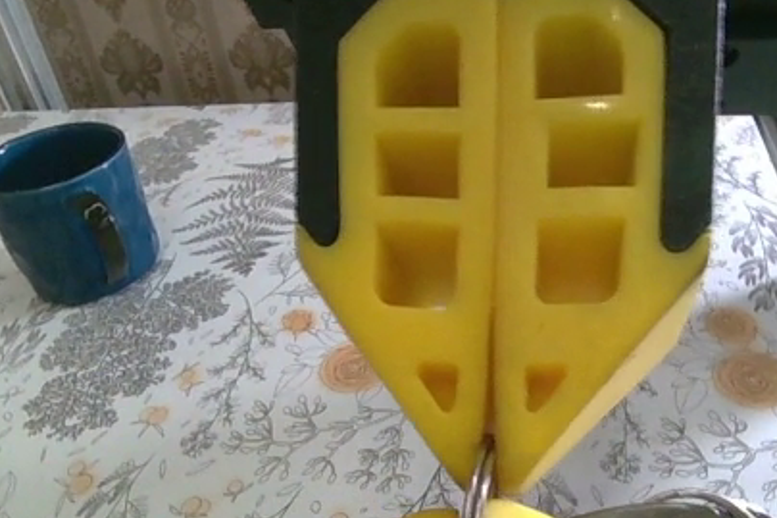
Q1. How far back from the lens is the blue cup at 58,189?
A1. Approximately 41.5 centimeters.

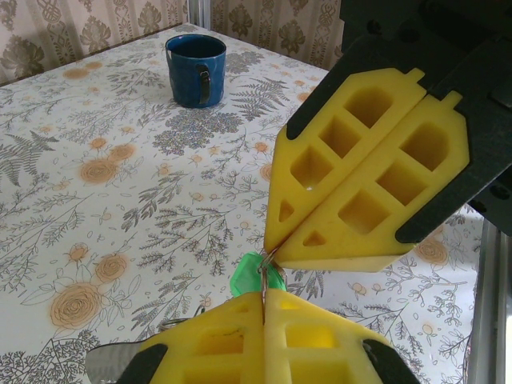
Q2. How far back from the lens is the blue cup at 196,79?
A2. Approximately 45.1 centimeters.

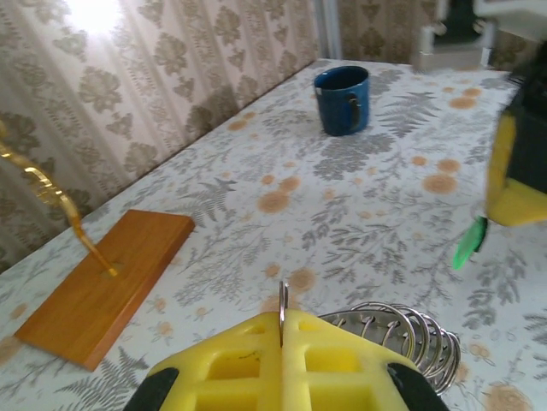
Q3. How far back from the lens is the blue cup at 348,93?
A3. Approximately 49.7 centimeters.

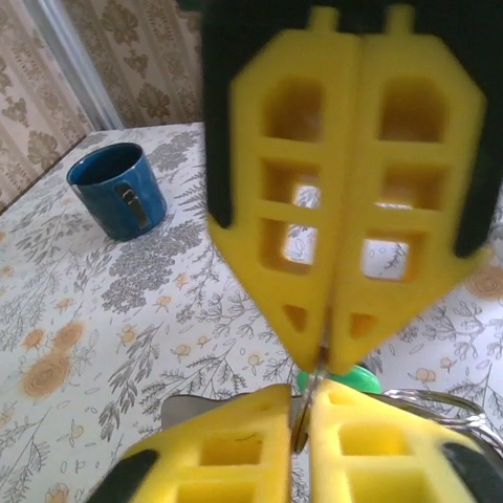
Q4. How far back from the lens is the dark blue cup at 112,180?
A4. Approximately 42.9 centimeters.

